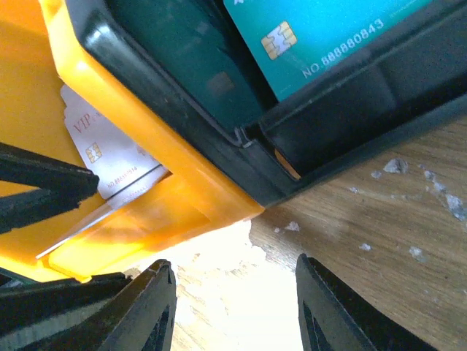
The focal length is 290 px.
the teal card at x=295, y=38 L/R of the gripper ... right
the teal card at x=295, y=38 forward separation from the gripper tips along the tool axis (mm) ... 35
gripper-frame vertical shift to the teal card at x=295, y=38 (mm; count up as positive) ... 71
